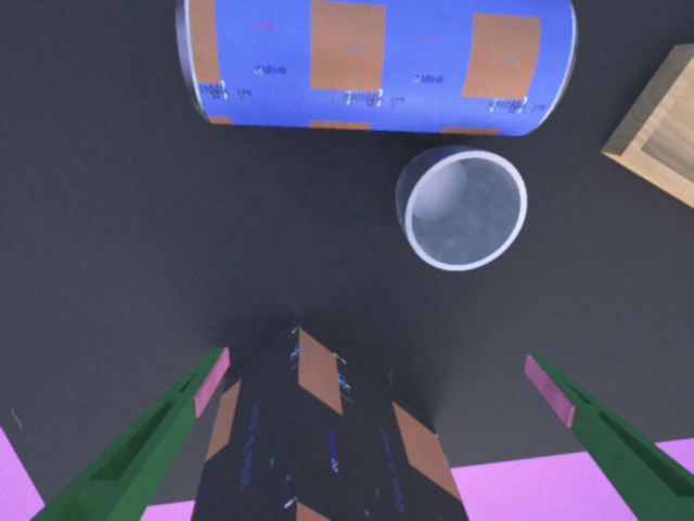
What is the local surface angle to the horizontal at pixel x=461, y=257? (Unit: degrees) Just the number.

89

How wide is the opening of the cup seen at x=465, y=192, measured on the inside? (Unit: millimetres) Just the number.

46

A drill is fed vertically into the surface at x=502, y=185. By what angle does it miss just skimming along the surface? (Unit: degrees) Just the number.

4

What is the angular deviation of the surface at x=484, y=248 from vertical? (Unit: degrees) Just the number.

1

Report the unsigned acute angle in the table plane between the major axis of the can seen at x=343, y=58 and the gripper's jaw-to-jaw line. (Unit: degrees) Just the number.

2

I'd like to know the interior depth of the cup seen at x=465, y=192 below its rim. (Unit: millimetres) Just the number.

43

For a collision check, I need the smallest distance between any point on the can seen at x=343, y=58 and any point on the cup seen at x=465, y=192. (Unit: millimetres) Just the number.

5

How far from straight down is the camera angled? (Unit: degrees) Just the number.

25

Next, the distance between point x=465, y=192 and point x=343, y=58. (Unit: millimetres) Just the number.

101

